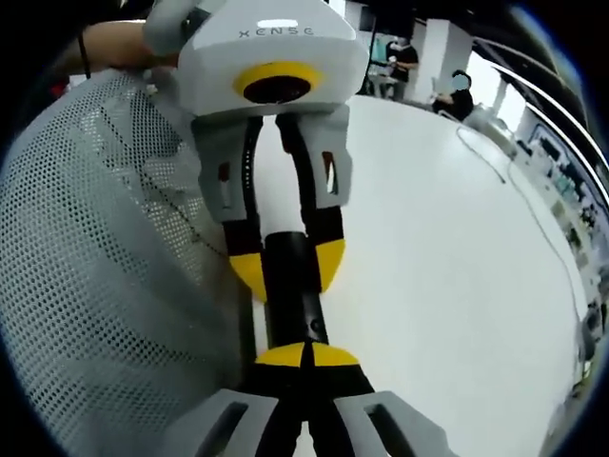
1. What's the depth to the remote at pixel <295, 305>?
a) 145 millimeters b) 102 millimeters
a
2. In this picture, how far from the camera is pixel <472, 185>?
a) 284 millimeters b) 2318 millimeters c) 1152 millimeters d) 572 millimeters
a
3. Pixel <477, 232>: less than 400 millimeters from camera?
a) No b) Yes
b
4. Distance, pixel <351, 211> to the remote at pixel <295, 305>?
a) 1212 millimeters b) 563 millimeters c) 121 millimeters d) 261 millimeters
c
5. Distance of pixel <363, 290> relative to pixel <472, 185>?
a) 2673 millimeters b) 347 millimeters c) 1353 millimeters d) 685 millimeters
b
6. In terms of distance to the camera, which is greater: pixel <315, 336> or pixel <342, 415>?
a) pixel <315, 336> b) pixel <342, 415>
a
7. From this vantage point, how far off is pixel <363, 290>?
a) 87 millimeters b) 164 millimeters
b
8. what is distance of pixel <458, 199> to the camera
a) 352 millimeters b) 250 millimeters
b
